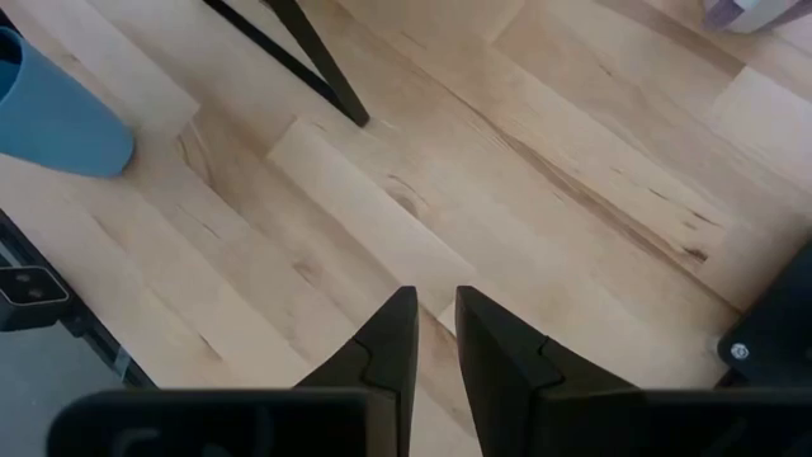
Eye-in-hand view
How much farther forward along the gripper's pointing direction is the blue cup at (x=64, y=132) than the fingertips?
Around 200 mm

